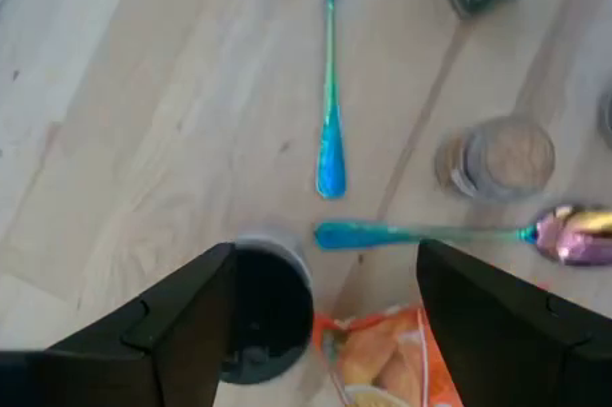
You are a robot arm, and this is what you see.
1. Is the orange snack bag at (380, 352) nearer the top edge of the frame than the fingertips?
no
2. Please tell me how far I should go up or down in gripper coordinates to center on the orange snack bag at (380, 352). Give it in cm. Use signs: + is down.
9.8
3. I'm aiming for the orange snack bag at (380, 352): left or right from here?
right
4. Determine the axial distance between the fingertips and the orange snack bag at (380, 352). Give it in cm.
7.5
